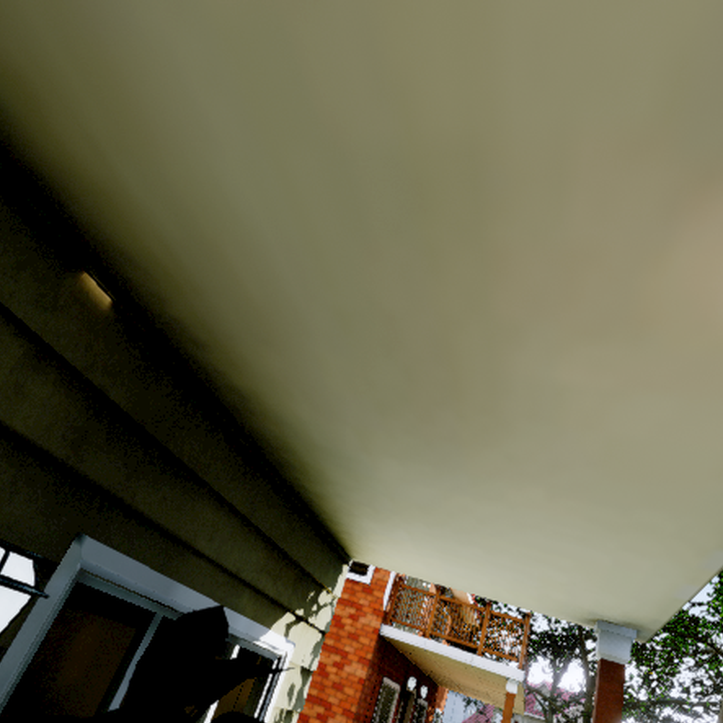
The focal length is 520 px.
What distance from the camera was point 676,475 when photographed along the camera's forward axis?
1518 millimetres

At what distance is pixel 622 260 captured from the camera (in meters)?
0.99

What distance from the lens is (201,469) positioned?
2.14 metres

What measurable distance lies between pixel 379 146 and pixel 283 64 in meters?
0.21

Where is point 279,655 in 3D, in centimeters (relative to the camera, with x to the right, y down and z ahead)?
(-49, 175, 299)

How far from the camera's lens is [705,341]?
42.8 inches

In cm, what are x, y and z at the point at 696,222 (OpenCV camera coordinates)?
(55, -23, 89)

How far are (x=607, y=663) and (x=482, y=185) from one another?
3.05 meters

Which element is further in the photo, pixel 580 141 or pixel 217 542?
pixel 217 542

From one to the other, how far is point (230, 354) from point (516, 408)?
3.14ft

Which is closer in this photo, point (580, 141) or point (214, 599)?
point (580, 141)

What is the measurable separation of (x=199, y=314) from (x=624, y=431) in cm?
129

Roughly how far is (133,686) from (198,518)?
0.93m

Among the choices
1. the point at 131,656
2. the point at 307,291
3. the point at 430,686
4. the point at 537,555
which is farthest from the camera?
the point at 430,686

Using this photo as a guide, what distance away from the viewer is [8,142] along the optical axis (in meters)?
1.28

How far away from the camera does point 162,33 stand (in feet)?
3.03

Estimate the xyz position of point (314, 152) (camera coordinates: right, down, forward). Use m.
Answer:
(-0.09, -0.39, 1.02)

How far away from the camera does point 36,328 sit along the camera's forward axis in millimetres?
1433

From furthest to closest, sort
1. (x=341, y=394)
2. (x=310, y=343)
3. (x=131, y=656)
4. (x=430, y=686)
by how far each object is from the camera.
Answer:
(x=430, y=686)
(x=131, y=656)
(x=341, y=394)
(x=310, y=343)

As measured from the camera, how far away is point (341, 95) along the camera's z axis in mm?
911

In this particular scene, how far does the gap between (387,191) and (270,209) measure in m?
0.29

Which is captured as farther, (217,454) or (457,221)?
(217,454)

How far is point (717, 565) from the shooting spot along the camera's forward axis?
191cm
